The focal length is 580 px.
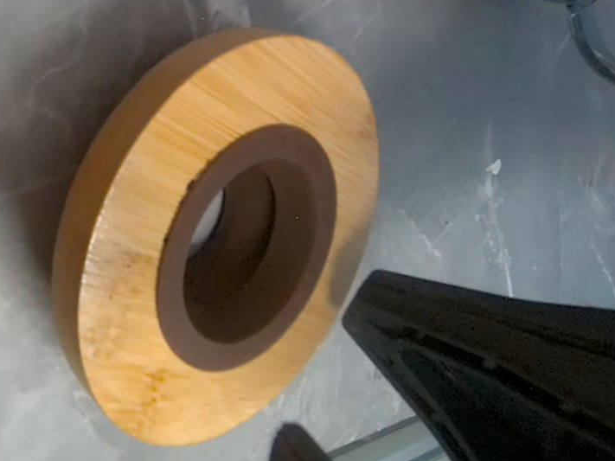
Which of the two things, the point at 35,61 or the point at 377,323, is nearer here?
the point at 35,61

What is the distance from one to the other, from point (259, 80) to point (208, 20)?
2.9 centimetres

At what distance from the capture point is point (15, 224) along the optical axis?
0.123 metres

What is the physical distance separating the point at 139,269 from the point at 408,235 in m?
0.167

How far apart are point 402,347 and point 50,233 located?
99mm

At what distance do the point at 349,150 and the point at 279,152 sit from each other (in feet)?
0.091

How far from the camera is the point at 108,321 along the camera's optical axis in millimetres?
122

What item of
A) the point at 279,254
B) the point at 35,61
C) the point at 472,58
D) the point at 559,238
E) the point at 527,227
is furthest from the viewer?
the point at 559,238

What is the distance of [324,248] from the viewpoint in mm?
175

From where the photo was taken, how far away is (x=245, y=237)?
0.173 metres

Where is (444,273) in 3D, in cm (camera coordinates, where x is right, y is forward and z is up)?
(5.6, 31.4, -1.6)

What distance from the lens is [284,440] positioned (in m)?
0.102

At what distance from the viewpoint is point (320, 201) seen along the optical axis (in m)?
0.166

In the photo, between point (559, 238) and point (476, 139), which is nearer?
point (476, 139)

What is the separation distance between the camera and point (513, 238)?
36.2 cm

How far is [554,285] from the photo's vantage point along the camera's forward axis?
0.438 metres

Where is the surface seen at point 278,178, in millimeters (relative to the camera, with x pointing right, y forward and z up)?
(-8, 161, 13)
